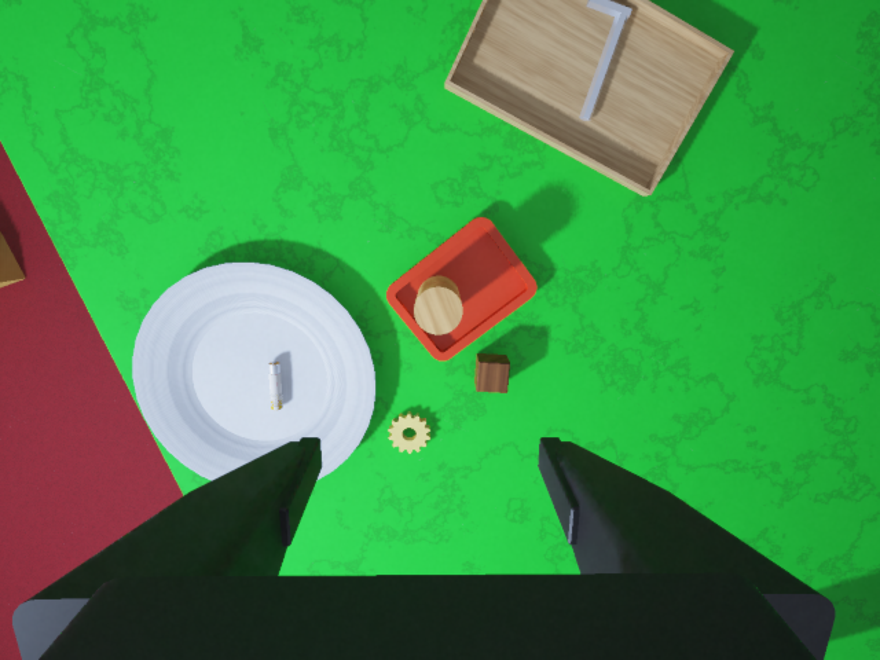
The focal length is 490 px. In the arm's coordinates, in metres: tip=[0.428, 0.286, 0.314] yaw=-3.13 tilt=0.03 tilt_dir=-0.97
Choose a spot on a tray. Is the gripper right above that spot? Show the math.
Tray: at (477, 281)
Spot straight below the gripper: (437, 302)
Offset right in the image ≈ 0.035 m
Offset up in the image ≈ 0.008 m
Image right, in the arm's axes = (cos(yaw), sin(yaw)) = (cos(-3.13), sin(-3.13)) = (-1.000, -0.012)
Image up, in the arm's axes = (-sin(yaw), cos(yaw)) = (0.012, -1.000)
Move = offset right × image right + offset up × image up = 0.035 × (-1.000, -0.012) + 0.008 × (0.012, -1.000) = (-0.035, -0.008) m
Goal = tip + move = (0.428, 0.286) + (-0.035, -0.008) = (0.393, 0.278) m
Distance to move = √((-0.035)² + (-0.008)²) = 0.036 m
Lined up (within 0.02 m)? 0.036 ≥ 0.02, so no
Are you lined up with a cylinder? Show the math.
Cylinder: at (437, 305)
Spot straight below the gripper: (437, 302)
Offset right in the image ≈ 0.000 m
Offset up in the image ≈ -0.002 m
Image right, in the arm's axes = (cos(yaw), sin(yaw)) = (cos(-3.13), sin(-3.13)) = (-1.000, -0.012)
Image up, in the arm's axes = (-sin(yaw), cos(yaw)) = (0.012, -1.000)
Move = offset right × image right + offset up × image up = 0.000 × (-1.000, -0.012) + (-0.002) × (0.012, -1.000) = (0.000, 0.002) m
Goal = tip + move = (0.428, 0.286) + (0.000, 0.002) = (0.428, 0.288) m
Distance to move = √(0.000² + 0.002²) = 0.002 m
Lined up (within 0.02 m)? 0.002 < 0.02, so yes
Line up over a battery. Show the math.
Battery: at (275, 385)
Spot straight below the gripper: (437, 302)
Offset right in the image ≈ -0.147 m
Offset up in the image ≈ -0.087 m
Image right, in the arm's axes = (cos(yaw), sin(yaw)) = (cos(-3.13), sin(-3.13)) = (-1.000, -0.012)
Image up, in the arm's axes = (-sin(yaw), cos(yaw)) = (0.012, -1.000)
Move = offset right × image right + offset up × image up = -0.147 × (-1.000, -0.012) + (-0.087) × (0.012, -1.000) = (0.146, 0.089) m
Goal = tip + move = (0.428, 0.286) + (0.146, 0.089) = (0.574, 0.375) m
Distance to move = √(0.146² + 0.089²) = 0.171 m
Lined up already (within 0.02 m)? 0.171 ≥ 0.02, so no
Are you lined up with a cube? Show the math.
Cube: at (491, 373)
Spot straight below the gripper: (437, 302)
Offset right in the image ≈ 0.047 m
Offset up in the image ≈ -0.070 m
Image right, in the arm's axes = (cos(yaw), sin(yaw)) = (cos(-3.13), sin(-3.13)) = (-1.000, -0.012)
Image up, in the arm's axes = (-sin(yaw), cos(yaw)) = (0.012, -1.000)
Move = offset right × image right + offset up × image up = 0.047 × (-1.000, -0.012) + (-0.070) × (0.012, -1.000) = (-0.048, 0.069) m
Goal = tip + move = (0.428, 0.286) + (-0.048, 0.069) = (0.380, 0.355) m
Distance to move = √((-0.048)² + 0.069²) = 0.084 m
Lined up (within 0.02 m)? 0.084 ≥ 0.02, so no
